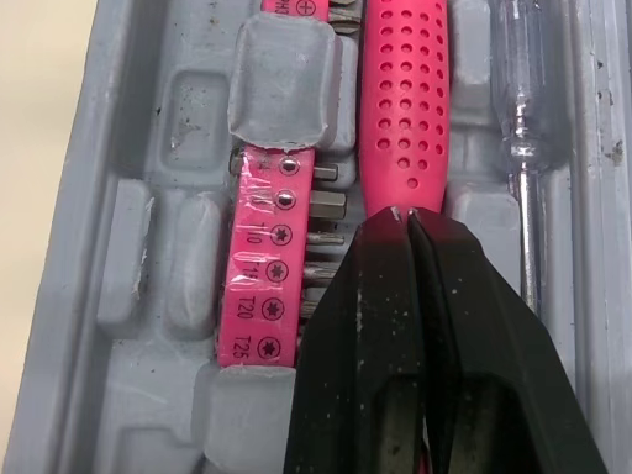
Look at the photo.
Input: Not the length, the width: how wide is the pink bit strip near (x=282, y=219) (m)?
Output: Looks like 0.015 m.
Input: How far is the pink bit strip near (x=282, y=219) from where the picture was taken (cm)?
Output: About 10.3 cm.
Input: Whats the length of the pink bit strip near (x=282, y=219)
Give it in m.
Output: 0.045 m end to end.
